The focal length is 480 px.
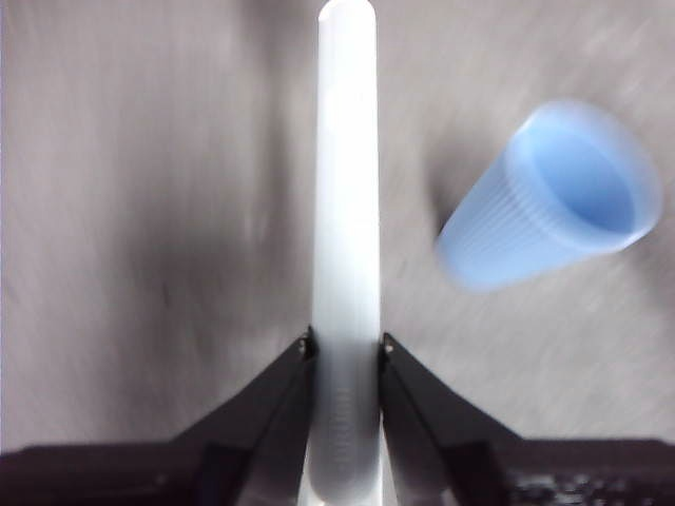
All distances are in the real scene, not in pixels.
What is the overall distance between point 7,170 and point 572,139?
0.317 metres

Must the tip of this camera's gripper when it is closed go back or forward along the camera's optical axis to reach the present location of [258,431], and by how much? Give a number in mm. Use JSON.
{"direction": "back", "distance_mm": 50}

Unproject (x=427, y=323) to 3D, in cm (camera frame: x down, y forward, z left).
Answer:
(4.5, 30.9, -5.3)

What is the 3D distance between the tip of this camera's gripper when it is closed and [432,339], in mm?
184

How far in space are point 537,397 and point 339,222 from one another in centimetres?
24.6

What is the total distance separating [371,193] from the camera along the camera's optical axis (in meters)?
0.131

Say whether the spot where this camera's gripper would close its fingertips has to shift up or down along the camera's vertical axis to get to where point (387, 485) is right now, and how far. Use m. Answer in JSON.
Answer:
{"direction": "down", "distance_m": 0.098}

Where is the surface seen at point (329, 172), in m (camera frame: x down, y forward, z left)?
(-0.022, 0.131, 0.004)

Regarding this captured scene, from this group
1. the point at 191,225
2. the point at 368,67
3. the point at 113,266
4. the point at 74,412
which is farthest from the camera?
the point at 191,225

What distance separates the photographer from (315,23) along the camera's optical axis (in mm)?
389

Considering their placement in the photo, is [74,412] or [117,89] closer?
[74,412]

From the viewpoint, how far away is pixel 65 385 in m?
0.234

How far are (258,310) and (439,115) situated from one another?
0.222 m

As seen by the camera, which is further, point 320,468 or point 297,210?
point 297,210

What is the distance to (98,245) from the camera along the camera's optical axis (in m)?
0.266

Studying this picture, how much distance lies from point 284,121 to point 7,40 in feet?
0.583

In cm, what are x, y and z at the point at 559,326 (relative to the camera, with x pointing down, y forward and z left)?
(5.1, 34.1, -15.1)

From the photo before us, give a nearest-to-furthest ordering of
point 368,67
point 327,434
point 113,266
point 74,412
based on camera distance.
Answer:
point 327,434, point 368,67, point 74,412, point 113,266

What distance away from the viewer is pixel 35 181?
269 mm

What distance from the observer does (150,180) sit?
29.0 centimetres

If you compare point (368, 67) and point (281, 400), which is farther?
point (368, 67)

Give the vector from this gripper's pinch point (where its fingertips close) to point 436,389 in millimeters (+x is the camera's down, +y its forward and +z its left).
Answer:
(1, -35, -18)

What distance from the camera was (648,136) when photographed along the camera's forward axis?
460 millimetres

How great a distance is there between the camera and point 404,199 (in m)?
0.344

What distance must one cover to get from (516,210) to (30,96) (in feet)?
0.946

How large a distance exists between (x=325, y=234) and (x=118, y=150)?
21.9 cm

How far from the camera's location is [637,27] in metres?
0.542
